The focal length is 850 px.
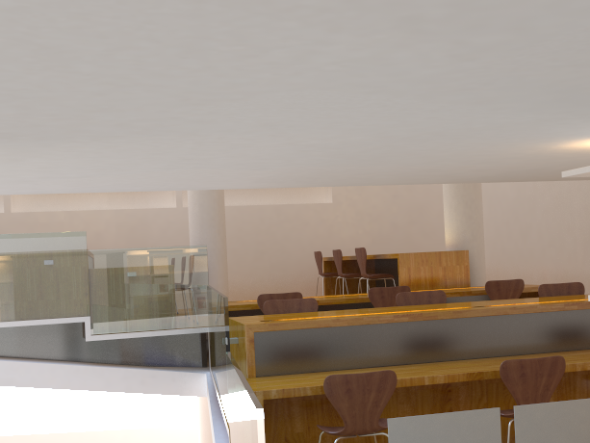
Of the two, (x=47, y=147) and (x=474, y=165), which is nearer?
(x=47, y=147)

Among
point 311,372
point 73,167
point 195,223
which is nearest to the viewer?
point 73,167

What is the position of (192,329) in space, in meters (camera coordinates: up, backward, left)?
(-1.02, -8.03, 0.96)

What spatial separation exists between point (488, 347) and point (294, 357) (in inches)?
49.5

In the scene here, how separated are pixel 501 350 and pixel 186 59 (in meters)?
4.57

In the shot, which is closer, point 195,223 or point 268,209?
point 195,223

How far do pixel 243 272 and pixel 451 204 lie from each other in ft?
12.1

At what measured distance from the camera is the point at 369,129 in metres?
1.81

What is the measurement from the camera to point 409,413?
16.8 feet

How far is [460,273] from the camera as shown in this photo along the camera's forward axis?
28.4 ft

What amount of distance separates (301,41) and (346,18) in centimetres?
11

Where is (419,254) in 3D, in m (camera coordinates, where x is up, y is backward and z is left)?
(-0.34, -8.58, -1.26)

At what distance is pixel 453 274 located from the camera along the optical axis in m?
8.65

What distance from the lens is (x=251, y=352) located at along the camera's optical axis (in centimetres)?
499

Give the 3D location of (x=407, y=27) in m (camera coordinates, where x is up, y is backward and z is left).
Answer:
(0.23, -1.01, -0.13)

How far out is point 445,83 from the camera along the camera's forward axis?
1.35m

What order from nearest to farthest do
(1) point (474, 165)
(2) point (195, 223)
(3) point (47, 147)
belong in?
(3) point (47, 147) → (1) point (474, 165) → (2) point (195, 223)

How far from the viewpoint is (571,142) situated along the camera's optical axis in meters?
2.17

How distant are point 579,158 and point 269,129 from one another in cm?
124

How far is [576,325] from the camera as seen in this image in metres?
5.45

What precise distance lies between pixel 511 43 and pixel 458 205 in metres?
8.22

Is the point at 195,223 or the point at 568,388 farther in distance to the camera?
the point at 195,223

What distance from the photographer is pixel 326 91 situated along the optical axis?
1378mm
